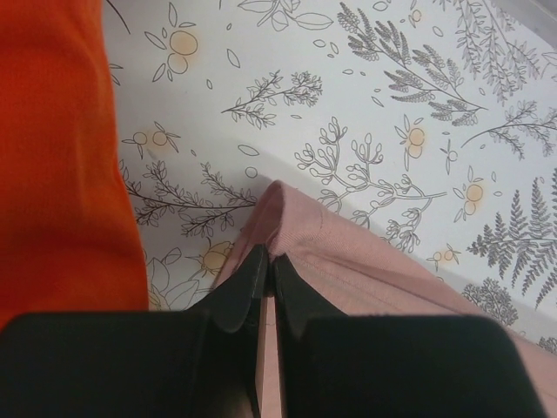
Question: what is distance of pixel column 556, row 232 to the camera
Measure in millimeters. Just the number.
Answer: 241

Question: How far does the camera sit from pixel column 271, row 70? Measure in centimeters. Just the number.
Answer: 17.3

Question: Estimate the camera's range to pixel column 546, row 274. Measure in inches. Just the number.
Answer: 9.6

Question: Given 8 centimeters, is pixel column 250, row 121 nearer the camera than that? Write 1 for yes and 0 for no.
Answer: 0

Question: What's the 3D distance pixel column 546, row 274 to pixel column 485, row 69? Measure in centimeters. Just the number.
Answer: 15.4

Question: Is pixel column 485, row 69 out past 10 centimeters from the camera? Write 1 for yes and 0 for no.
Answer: 1

